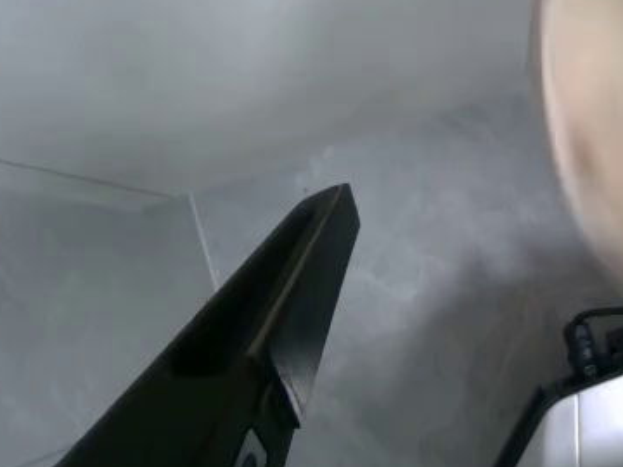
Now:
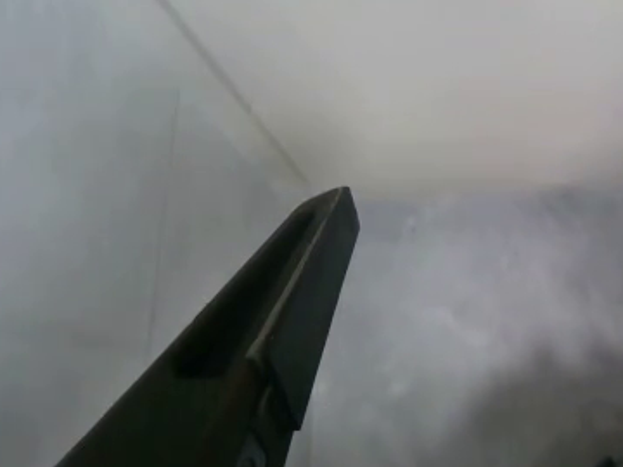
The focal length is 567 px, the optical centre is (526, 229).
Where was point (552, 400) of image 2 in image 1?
[501, 332]
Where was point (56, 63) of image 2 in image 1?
out of view
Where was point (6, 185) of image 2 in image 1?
out of view
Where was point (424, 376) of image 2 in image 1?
[360, 341]
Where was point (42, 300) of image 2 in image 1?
out of view
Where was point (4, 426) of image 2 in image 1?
out of view
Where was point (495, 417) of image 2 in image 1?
[445, 364]
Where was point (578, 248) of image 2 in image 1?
[494, 159]
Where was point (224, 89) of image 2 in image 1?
out of view
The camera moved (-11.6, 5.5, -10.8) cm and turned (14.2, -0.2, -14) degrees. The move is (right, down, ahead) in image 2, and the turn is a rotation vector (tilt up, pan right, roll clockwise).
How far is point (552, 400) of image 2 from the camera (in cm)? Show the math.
Match in image 1: (501, 332)
Lens distortion: small
Without the rotation = (501, 332) rotated by (-14.2, 0.2, 14) degrees = (457, 476)
Disparity in x = 457 - 552 = -95 px
Pixels from centre = 457 - 526 = -69 px
Depth = (focal length * move right - pixels from centre * move ahead) / disparity = (567 * (-11.6) - (-69) * (-10.8)) / (-95) = (-6577.2 - 745.2) / (-95) = -7322.4 / (-95) = 77.1 cm
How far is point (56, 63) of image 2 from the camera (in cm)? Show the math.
Match in image 1: out of view, so can't triangulate
Estimated depth ~ 31.5 cm
